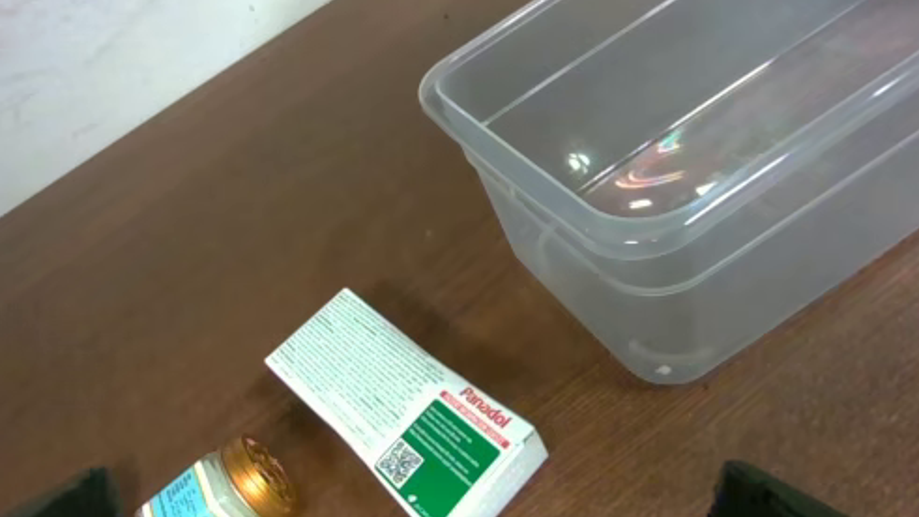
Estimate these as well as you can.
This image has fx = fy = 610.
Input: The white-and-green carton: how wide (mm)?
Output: 46
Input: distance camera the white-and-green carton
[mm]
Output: 212
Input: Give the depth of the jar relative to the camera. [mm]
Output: 223
